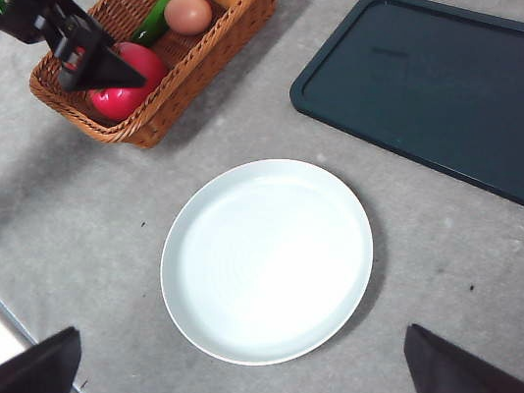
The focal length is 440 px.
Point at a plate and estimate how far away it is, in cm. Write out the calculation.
Position in the image: (266, 259)
Edge pixels: (161, 262), (372, 262)
Size in pixels = 372 − 161 = 211 px
Actual size ≈ 18.4 cm
Depth = focal length × actual size ÷ size in pixels = 440 × 18.4 ÷ 211 = 38.4 cm
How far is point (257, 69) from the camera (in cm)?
48.6
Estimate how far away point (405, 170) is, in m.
0.381
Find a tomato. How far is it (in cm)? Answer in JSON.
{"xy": [122, 93], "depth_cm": 45.2}
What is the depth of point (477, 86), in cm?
38.8
